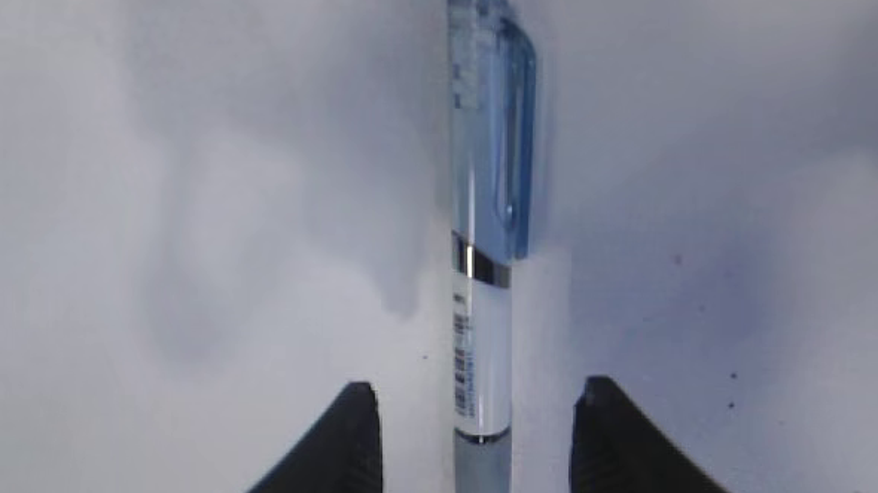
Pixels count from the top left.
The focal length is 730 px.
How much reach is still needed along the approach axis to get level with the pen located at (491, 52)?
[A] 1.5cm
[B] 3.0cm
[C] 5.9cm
B

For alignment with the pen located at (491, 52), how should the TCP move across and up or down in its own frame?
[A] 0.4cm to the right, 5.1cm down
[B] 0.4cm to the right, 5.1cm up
B

